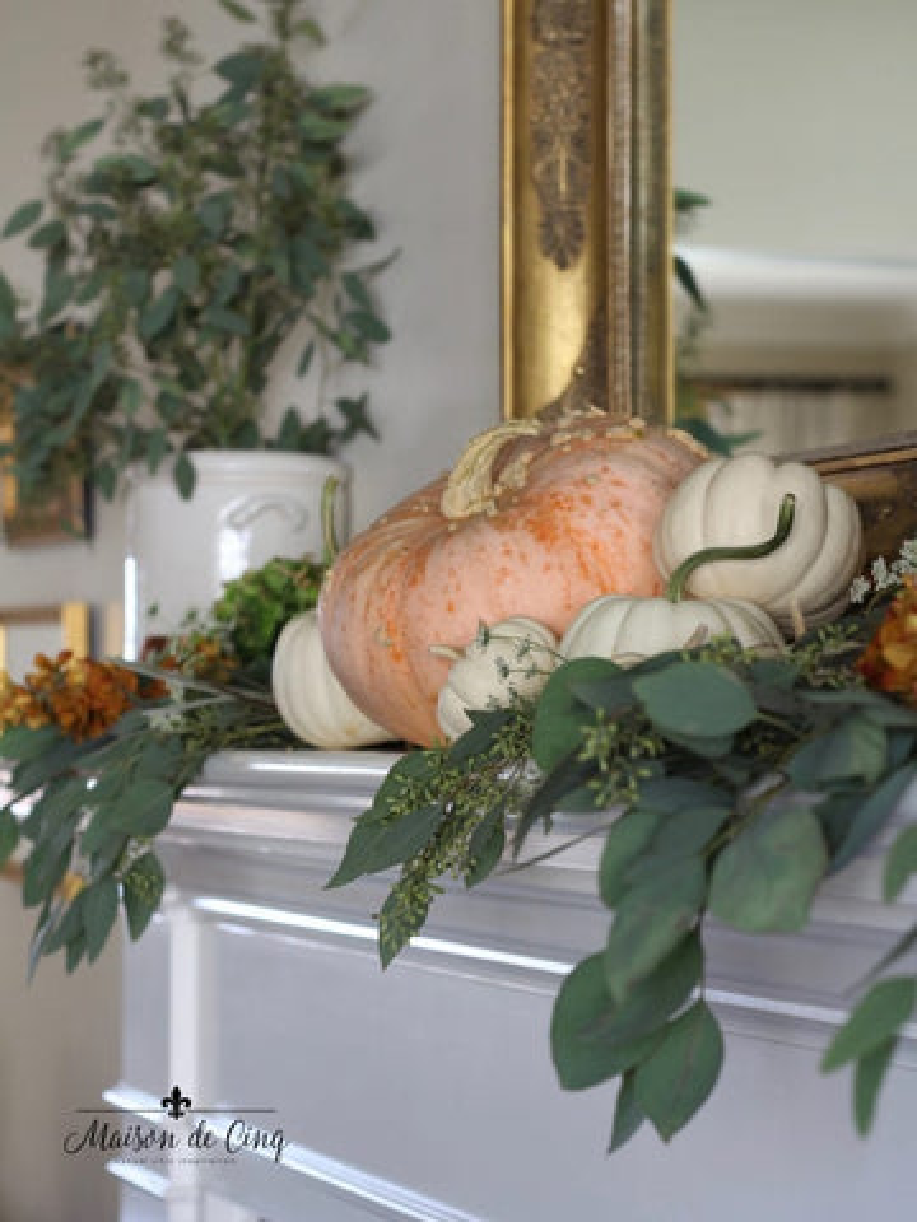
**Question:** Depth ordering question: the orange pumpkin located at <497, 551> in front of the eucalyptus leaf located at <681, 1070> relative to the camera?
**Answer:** no

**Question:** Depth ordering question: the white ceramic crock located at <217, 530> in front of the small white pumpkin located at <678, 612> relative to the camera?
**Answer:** no

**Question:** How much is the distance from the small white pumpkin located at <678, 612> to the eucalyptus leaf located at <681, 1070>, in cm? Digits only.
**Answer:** 32.7

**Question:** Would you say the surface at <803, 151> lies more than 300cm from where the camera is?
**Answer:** no

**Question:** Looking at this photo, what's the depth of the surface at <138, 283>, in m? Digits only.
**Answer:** 3.025

